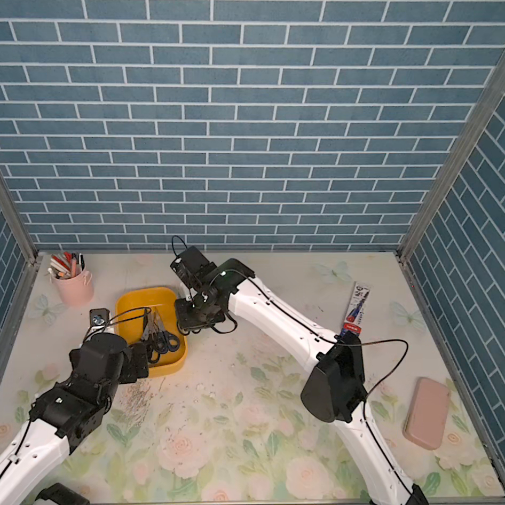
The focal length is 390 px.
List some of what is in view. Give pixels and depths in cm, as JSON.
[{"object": "pink pen holder cup", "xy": [77, 291], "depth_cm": 107.1}, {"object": "pens in pink cup", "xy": [66, 265], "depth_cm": 106.4}]
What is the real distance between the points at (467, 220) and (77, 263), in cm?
101.0
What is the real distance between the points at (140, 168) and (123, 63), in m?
0.26
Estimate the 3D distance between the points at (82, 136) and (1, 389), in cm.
64.9
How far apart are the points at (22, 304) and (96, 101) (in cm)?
59.5
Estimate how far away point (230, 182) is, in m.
1.07
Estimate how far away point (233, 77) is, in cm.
86.2
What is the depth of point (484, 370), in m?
0.94
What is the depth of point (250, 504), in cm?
79.9
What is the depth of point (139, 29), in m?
0.79
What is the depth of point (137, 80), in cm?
87.2
